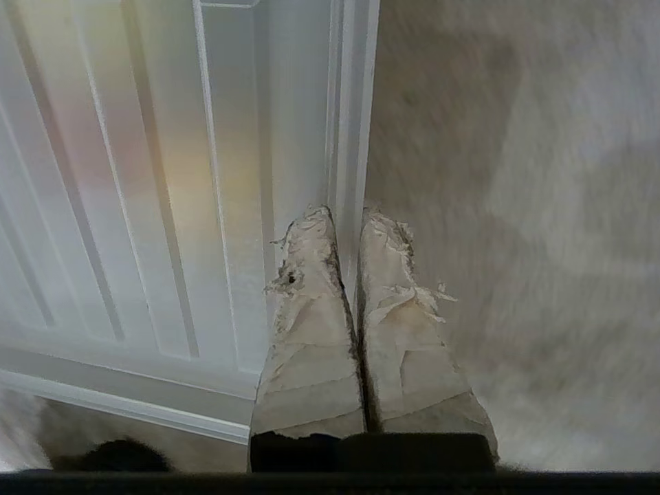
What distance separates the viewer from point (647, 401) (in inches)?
8.94

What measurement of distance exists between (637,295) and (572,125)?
0.278 feet

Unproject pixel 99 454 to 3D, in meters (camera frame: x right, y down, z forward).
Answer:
(-0.266, 0.238, 0.490)

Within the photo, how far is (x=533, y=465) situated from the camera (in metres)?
0.273

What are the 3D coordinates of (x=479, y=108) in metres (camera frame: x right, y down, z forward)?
(0.063, -0.059, 0.192)

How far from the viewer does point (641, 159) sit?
0.590 ft

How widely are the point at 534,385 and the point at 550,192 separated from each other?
0.367 ft

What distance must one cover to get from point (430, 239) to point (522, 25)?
0.101 metres

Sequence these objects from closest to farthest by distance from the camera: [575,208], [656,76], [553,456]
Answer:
[656,76] < [575,208] < [553,456]

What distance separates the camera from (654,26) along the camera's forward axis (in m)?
0.160

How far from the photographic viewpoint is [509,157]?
19.7 centimetres

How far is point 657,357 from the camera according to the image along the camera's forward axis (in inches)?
8.45

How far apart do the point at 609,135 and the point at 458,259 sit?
8.3cm

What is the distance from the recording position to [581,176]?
7.48 inches

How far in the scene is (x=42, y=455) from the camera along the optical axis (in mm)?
577

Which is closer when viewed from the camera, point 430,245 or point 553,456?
point 430,245

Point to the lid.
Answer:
(139, 171)

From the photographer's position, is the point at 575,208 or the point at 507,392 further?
the point at 507,392
